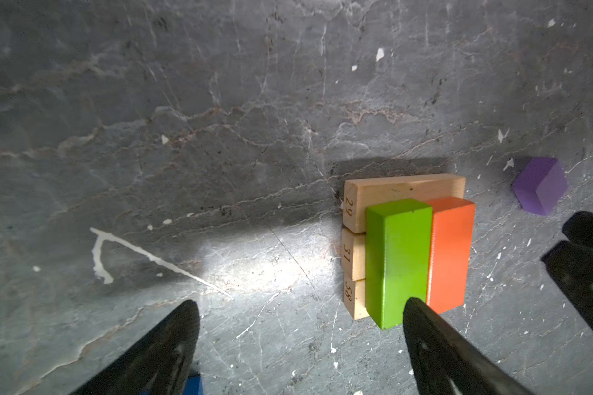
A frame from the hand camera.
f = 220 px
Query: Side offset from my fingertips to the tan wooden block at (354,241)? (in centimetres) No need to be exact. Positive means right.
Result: 3
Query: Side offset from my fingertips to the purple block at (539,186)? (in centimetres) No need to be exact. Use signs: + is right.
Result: 17
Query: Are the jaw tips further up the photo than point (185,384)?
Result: yes
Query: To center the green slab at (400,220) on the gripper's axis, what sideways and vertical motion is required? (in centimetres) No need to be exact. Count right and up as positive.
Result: (5, 3)
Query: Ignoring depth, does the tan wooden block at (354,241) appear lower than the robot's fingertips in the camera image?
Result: no
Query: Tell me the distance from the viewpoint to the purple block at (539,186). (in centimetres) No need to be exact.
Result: 16
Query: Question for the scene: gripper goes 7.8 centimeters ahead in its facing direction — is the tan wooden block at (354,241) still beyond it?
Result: no
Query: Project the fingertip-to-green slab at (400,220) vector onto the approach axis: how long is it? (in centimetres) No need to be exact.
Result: 3
